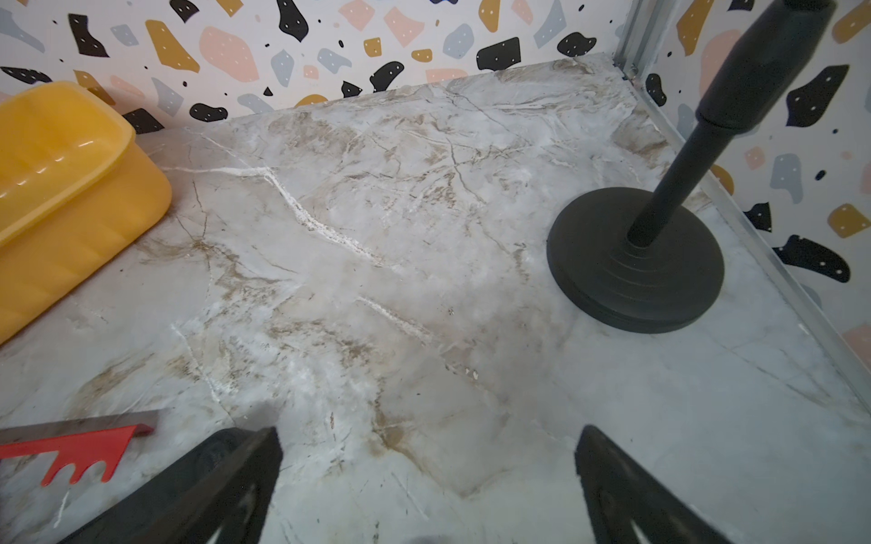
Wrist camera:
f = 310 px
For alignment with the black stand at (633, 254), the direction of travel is right.
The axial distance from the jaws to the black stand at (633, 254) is 13.4 cm.
